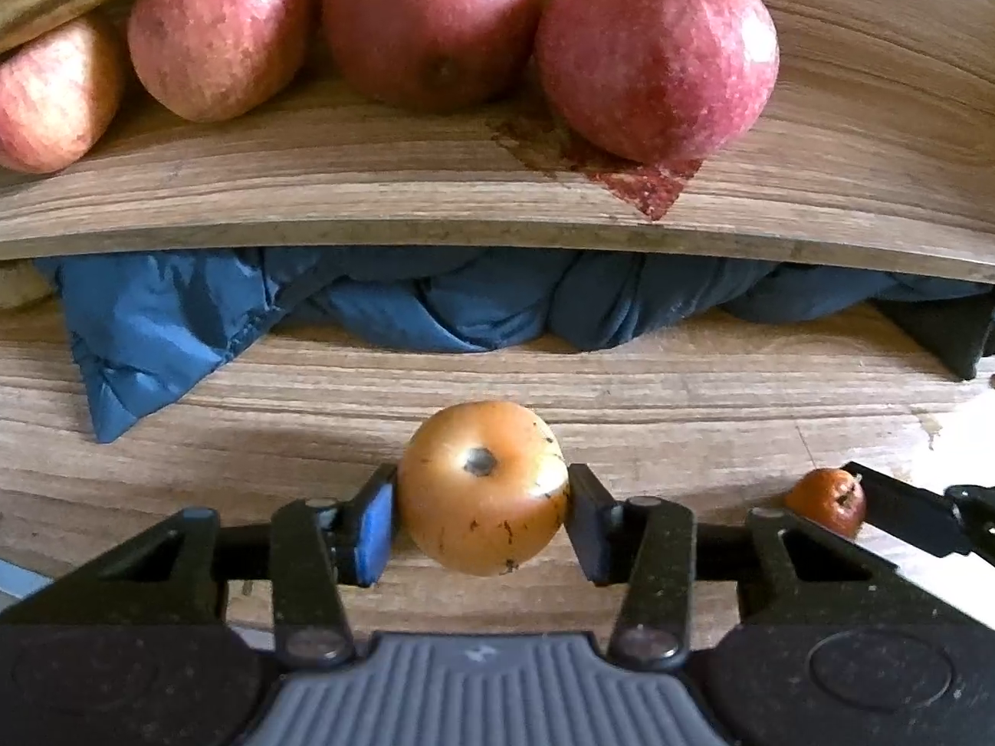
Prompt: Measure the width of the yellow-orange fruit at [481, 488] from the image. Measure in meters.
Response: roughly 0.038 m

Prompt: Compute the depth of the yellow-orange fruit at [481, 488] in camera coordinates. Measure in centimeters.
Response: roughly 11.8 cm

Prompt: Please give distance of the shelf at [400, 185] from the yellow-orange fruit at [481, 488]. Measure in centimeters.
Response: roughly 8.4 cm

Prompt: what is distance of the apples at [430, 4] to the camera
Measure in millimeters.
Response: roughly 129 mm

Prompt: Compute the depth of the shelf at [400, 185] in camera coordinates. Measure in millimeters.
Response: roughly 152 mm

